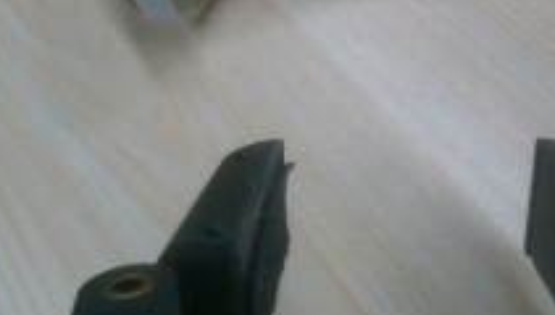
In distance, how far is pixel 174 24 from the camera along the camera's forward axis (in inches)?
6.76

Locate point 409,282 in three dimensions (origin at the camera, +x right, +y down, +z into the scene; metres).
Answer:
(0.029, 0.028, 0.125)

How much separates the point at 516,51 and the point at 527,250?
5.3 cm

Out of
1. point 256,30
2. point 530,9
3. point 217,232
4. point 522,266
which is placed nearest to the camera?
point 217,232

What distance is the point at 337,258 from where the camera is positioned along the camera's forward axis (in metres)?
0.131

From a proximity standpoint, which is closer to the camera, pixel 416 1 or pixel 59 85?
pixel 416 1

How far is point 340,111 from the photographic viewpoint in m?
0.146

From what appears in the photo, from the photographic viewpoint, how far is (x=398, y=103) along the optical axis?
0.143 metres

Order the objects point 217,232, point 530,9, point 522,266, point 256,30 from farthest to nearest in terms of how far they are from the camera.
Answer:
point 256,30 → point 530,9 → point 522,266 → point 217,232

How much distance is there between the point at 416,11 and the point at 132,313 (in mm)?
117

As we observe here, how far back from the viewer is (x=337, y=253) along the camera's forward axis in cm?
13.2

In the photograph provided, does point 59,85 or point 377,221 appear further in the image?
point 59,85

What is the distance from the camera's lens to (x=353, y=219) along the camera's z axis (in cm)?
13.4

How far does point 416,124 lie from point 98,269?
86mm

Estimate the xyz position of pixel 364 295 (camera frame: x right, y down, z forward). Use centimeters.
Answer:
(2.0, 3.1, 12.7)

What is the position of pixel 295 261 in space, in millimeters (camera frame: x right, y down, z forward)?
(5, 24, 134)

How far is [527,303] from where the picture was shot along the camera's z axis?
0.116m

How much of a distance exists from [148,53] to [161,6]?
0.056 feet

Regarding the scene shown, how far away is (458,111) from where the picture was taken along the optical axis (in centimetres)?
13.7

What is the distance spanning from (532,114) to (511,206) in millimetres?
24

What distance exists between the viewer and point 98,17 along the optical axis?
18.1 centimetres

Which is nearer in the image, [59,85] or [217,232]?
[217,232]

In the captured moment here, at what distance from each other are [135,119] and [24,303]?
0.053 m
